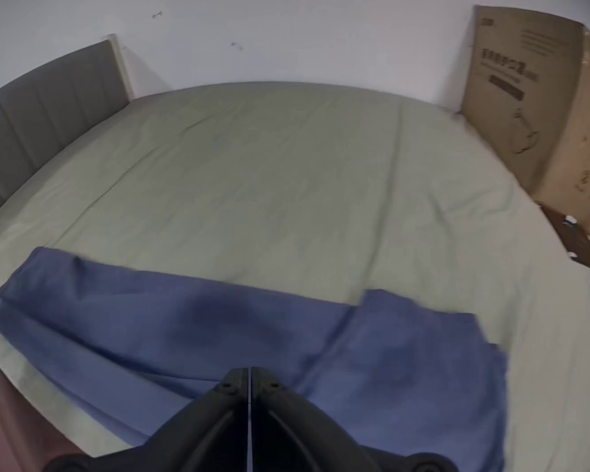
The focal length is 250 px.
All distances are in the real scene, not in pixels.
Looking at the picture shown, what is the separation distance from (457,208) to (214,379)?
42.9 cm

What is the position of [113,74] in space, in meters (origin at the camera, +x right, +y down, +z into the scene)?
(-0.773, -0.787, 0.809)

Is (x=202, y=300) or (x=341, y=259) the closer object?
(x=202, y=300)

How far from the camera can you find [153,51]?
84.3 cm

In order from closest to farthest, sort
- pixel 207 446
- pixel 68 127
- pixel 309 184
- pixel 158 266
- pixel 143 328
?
1. pixel 207 446
2. pixel 143 328
3. pixel 158 266
4. pixel 309 184
5. pixel 68 127

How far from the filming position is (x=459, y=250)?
31.4 cm

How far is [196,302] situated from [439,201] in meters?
0.394

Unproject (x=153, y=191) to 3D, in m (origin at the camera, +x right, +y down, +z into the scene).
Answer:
(-0.235, -0.082, 0.382)

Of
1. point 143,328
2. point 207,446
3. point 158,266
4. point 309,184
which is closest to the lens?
point 207,446

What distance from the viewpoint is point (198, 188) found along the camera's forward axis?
384mm

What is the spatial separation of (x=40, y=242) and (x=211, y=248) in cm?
35.4

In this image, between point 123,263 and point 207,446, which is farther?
point 123,263

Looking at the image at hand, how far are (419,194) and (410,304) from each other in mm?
230

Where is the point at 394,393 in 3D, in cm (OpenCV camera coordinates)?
(8.5, 12.0, 16.8)

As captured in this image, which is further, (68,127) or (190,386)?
(68,127)

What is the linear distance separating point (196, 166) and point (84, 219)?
228 mm

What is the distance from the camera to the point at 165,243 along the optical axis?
30.0cm

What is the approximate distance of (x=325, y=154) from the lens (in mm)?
465

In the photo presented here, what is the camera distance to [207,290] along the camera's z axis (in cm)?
24.9

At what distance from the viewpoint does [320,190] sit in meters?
0.383

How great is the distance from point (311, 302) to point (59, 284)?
337 millimetres

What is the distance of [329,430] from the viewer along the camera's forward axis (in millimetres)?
59

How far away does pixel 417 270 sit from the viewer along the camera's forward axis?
0.286 m
